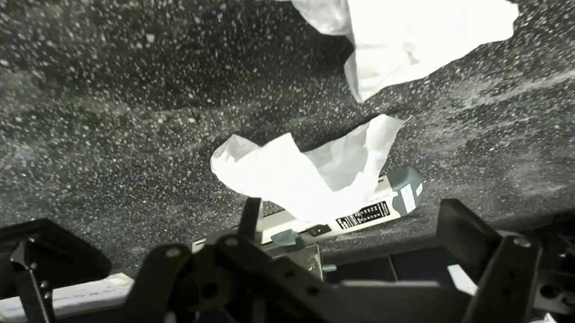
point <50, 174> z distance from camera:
29.6 centimetres.
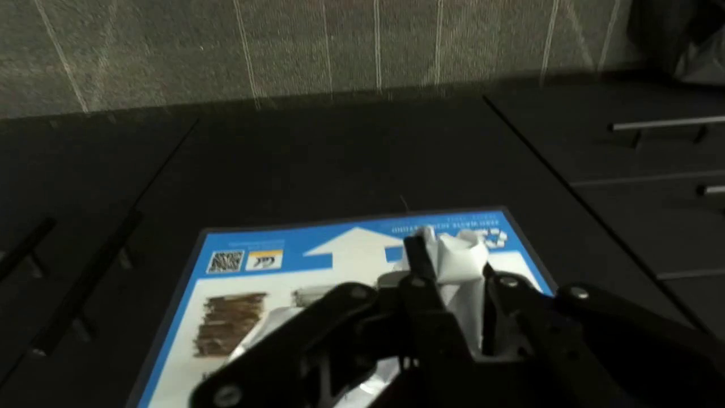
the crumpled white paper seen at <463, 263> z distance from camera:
14.7 centimetres.
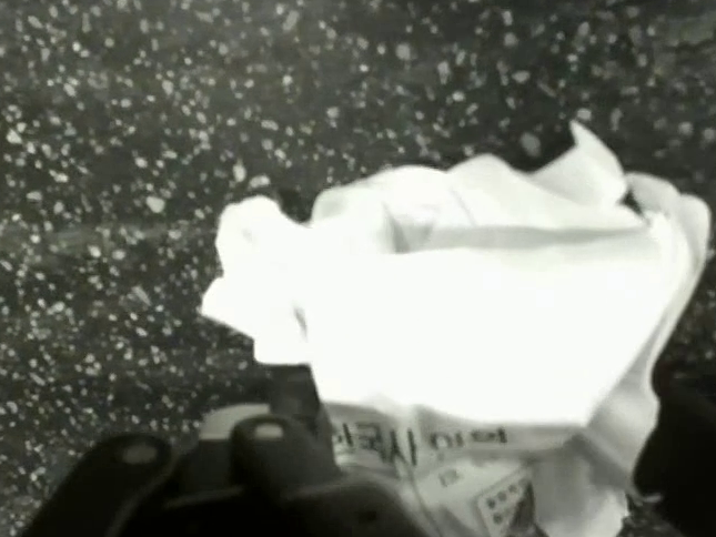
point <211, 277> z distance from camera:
17.0 centimetres.
